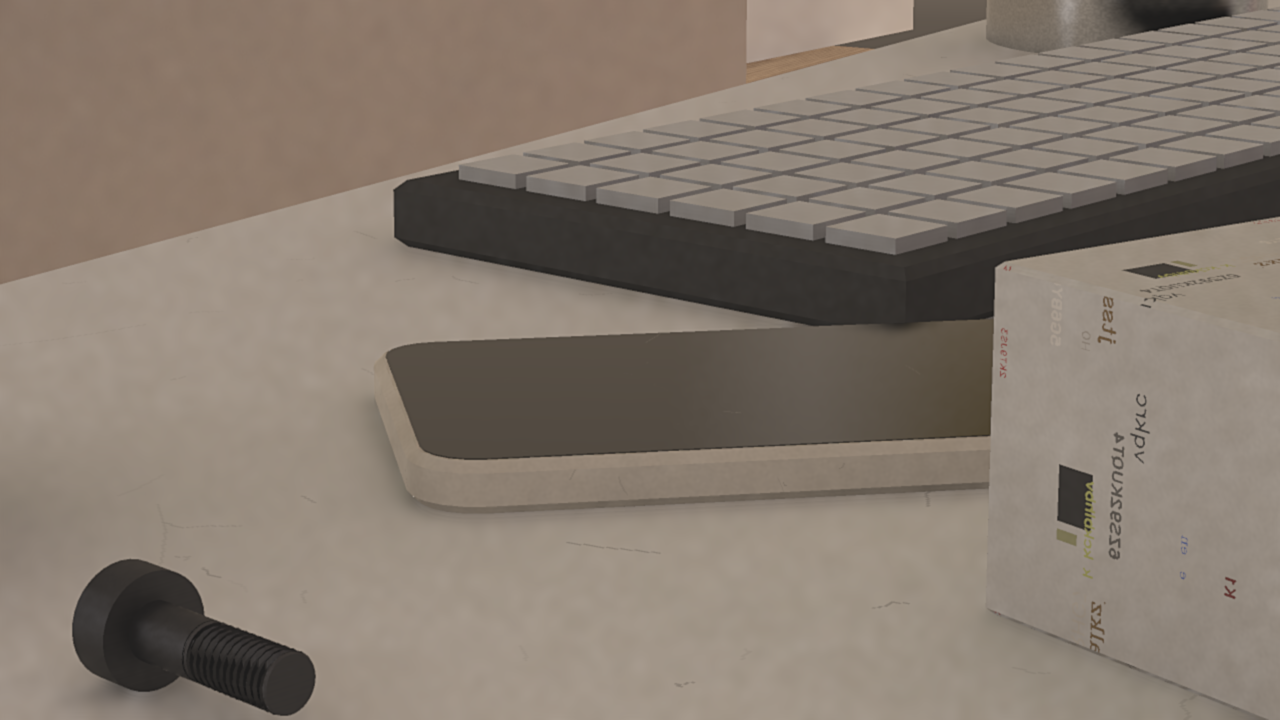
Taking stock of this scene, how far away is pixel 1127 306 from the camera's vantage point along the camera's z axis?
368mm

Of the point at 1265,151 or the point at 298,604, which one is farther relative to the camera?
the point at 1265,151

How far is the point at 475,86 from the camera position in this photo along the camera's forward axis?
49.31 inches

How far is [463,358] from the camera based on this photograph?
0.50m

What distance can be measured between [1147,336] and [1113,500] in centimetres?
2.2

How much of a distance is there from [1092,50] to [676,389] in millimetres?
328

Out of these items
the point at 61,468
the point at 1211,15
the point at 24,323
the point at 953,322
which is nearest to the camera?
the point at 61,468

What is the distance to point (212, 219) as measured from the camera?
1117 millimetres

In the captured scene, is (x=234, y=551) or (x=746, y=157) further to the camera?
(x=746, y=157)

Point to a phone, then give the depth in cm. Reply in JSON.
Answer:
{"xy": [690, 416], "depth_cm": 46.3}

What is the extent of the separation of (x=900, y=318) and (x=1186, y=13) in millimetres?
365

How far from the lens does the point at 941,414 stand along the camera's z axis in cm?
46.4

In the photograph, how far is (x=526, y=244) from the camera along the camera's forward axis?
0.60 m

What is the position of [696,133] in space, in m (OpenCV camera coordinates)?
(0.012, -0.049, 0.656)

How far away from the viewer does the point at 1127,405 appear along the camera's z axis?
37.1 cm

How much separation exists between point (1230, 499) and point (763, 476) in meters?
0.10

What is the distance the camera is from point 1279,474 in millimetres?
352

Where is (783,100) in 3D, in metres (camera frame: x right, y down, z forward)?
(0.038, -0.069, 0.805)
